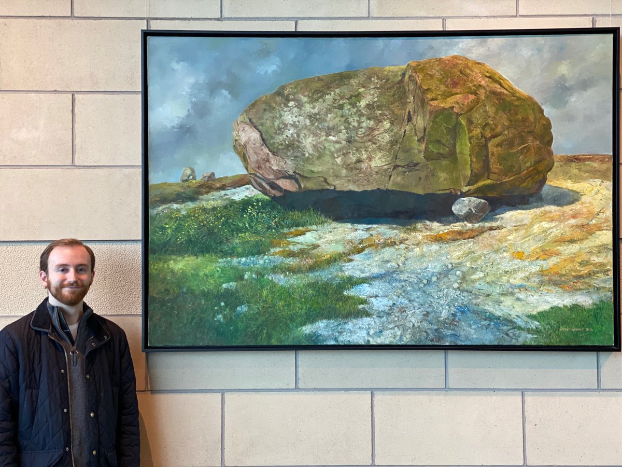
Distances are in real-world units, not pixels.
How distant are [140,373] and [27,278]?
1.98 ft

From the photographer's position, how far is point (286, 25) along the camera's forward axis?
2.10m

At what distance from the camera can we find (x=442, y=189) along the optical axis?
6.81 ft

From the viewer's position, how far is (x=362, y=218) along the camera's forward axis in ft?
6.78

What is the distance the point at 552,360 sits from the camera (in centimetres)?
206

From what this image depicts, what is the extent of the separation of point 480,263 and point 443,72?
80cm

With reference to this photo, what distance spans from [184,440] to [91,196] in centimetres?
106

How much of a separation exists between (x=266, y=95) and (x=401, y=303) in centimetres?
101

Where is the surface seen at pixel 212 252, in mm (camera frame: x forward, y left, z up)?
(2059, 401, -77)

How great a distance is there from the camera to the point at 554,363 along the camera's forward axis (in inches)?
81.0

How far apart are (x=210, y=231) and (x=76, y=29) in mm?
1006

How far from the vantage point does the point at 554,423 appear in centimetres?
205

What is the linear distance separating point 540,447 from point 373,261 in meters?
1.01

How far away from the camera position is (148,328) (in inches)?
80.4

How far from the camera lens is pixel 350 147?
6.82ft

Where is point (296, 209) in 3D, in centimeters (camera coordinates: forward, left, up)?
(207, 6, 10)

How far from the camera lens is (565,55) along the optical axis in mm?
2076

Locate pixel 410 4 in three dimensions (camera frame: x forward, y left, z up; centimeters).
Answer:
(211, -42, 95)
